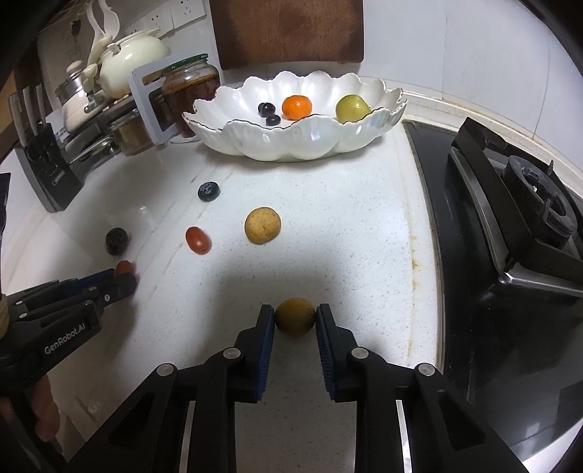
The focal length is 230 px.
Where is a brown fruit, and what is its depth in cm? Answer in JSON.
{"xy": [294, 314], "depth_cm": 11.3}
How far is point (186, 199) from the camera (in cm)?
21.8
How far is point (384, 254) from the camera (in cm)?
15.3
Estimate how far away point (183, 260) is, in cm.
16.8
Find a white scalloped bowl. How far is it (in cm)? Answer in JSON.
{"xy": [319, 135], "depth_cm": 16.7}
